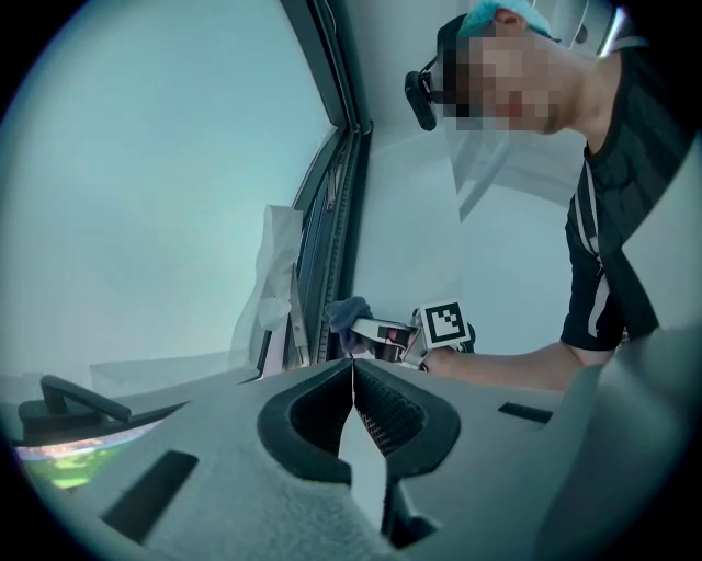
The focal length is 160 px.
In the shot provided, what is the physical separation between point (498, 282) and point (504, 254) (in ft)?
0.939

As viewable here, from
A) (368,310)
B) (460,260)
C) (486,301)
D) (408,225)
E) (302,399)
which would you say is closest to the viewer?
(302,399)

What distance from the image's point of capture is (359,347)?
284 mm

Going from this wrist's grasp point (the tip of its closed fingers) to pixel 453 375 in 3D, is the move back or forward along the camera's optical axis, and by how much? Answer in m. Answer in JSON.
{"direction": "forward", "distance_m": 0.086}

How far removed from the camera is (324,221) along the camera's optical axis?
412mm

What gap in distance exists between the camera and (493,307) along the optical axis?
1.174m

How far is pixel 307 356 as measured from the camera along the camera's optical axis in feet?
1.143

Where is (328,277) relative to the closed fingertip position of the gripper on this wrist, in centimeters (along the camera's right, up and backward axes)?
(-5.9, 5.6, -25.4)

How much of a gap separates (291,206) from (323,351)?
361 millimetres

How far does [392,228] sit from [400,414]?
0.395 m

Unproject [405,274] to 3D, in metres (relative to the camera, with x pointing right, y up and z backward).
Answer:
(0.124, 0.010, -0.371)

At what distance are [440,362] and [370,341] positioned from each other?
0.118 metres

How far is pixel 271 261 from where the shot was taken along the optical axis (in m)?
0.331

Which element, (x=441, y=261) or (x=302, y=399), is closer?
(x=302, y=399)

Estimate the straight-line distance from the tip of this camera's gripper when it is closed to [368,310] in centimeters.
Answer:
19.0

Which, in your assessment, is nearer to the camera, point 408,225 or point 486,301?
point 408,225

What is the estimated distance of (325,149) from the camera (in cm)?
41.8

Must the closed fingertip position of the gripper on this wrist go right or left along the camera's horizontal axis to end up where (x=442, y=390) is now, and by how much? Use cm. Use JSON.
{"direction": "right", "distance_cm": 3.4}

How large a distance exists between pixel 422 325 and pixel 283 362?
367mm

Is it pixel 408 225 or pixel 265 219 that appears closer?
pixel 265 219

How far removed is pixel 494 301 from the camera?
1.182 m

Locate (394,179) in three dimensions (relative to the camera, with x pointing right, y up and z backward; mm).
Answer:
(122, 286, -425)

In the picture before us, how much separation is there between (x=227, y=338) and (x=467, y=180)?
151.5cm

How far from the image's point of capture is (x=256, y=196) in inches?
11.11

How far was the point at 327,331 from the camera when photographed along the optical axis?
346 mm

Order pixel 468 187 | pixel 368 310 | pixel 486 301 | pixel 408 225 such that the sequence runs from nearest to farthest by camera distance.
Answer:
pixel 368 310
pixel 408 225
pixel 468 187
pixel 486 301

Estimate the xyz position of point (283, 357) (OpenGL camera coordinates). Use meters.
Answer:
(-0.180, -0.210, -0.396)
